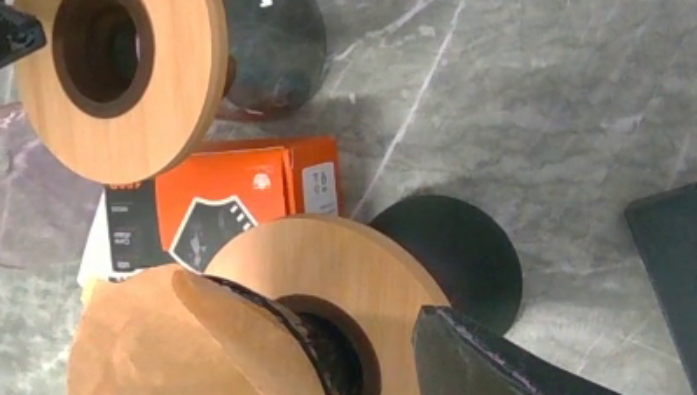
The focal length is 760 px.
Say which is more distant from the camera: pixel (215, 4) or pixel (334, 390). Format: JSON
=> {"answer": "pixel (215, 4)"}
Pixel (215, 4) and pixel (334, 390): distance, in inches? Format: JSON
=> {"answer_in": 6}
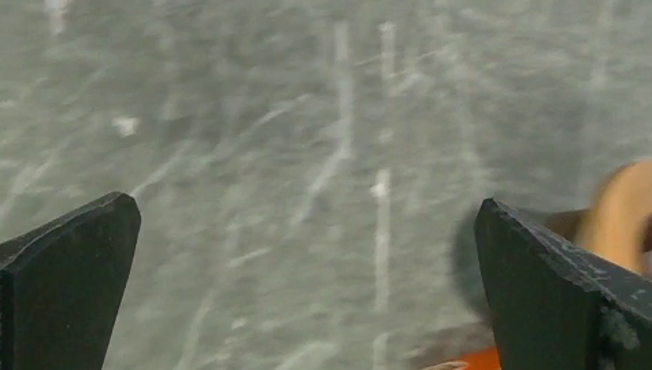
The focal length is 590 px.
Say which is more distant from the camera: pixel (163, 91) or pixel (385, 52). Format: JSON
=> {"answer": "pixel (385, 52)"}
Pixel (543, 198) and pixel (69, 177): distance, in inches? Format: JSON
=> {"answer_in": 14}
